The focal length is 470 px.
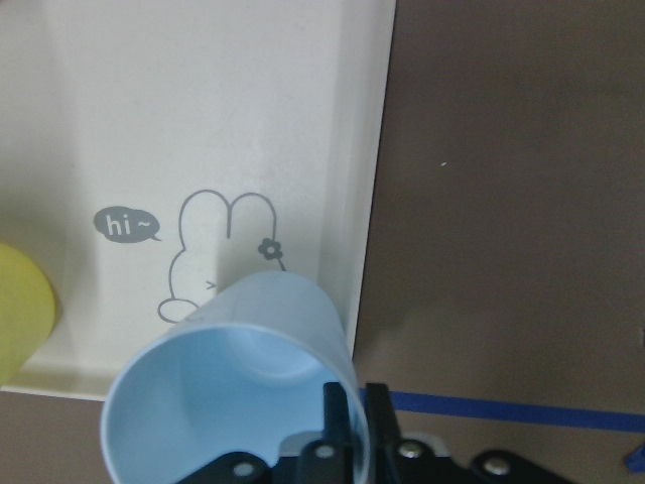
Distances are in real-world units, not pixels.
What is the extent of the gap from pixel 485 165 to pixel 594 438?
0.481 feet

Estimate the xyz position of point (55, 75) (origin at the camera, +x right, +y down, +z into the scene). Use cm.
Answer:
(-10.9, -6.8, 18.9)

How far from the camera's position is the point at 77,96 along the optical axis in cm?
19.1

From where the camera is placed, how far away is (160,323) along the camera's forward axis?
0.705 feet

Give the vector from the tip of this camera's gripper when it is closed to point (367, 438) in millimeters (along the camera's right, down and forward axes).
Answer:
(0, -3, -29)

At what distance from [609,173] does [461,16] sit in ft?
0.296

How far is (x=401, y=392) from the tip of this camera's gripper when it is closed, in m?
0.069

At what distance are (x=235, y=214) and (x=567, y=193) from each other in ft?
0.467

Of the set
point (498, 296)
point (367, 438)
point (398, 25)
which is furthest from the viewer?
point (498, 296)

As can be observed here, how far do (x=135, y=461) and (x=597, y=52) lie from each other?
22.3 centimetres

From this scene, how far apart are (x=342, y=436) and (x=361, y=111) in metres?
0.123

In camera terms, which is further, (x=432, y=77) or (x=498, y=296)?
(x=498, y=296)

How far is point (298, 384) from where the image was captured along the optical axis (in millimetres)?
208

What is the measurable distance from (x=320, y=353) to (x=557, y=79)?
147mm

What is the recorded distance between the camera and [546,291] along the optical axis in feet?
0.689

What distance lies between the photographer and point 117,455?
5.47 inches

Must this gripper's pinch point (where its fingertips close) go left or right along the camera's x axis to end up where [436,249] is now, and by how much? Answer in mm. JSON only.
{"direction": "right", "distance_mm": 37}

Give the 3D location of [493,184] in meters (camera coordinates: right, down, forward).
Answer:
(0.071, -0.025, 0.198)

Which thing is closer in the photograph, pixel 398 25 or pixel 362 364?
pixel 398 25

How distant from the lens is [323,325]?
0.162 m

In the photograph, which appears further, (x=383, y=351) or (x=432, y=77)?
(x=383, y=351)

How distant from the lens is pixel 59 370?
0.220m

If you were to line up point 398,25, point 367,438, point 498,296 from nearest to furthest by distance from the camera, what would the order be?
point 367,438, point 398,25, point 498,296

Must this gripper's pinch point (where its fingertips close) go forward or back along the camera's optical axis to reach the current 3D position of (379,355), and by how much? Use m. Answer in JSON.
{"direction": "forward", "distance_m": 0.059}

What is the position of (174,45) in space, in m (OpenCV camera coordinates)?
(-0.060, -0.079, 0.185)

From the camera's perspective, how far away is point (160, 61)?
0.187 metres

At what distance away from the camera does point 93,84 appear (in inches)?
7.45
